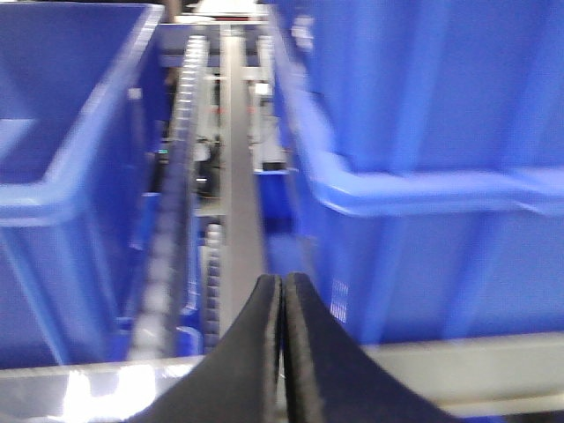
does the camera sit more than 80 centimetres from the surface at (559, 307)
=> No
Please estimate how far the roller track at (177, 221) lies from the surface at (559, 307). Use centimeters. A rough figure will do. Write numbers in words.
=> Thirty-eight centimetres
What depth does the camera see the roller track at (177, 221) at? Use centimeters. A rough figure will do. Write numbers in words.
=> Fifty centimetres
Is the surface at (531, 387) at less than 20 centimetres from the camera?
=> No
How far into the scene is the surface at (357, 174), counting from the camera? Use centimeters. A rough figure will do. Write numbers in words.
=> Twenty-seven centimetres
